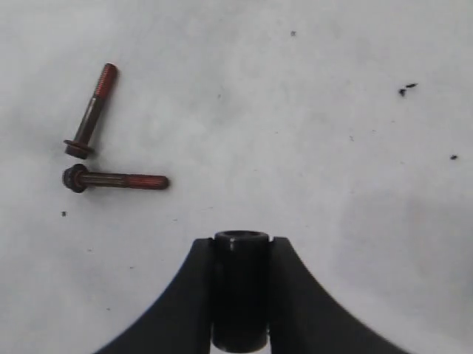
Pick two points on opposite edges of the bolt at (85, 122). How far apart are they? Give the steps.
Real size ≈ 6.9 cm
Edge pixels: (75, 157), (103, 67)
Apparent size = √((103 − 75)² + (157 − 67)²) = 94 px
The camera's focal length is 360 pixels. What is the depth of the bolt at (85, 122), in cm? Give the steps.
Depth = focal length × real size / apparent size = 360 × 6.9 / 94 = 26.4 cm
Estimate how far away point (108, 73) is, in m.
0.266
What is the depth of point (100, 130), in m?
0.267
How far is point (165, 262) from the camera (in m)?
0.232
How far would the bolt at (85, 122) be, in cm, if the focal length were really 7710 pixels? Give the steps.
Depth = focal length × real size / apparent size = 7710 × 6.9 / 94 = 565.9 cm
